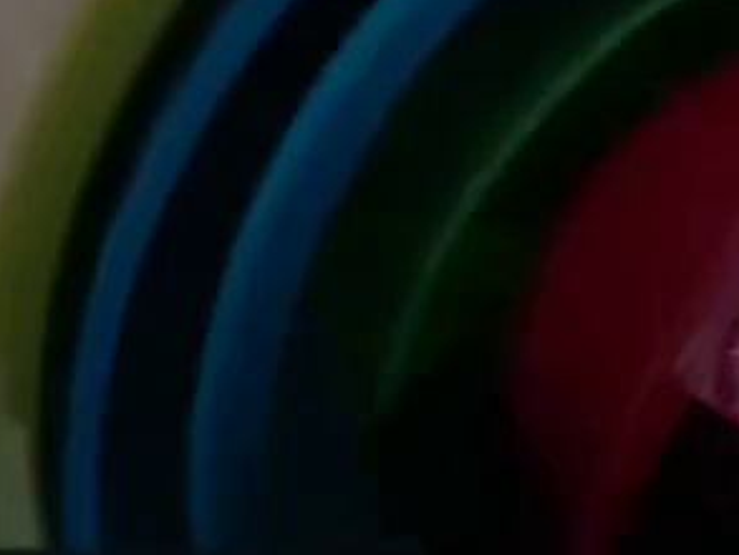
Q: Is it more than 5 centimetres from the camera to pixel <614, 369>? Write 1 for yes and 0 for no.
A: 1
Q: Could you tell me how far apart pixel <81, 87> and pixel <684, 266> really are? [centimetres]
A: approximately 10.7 centimetres
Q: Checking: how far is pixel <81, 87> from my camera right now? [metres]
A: approximately 0.143 metres
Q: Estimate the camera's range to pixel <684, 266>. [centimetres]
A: approximately 7.9 centimetres
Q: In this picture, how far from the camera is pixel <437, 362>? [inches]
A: approximately 3.6 inches
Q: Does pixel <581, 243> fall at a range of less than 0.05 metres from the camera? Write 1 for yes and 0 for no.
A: 0
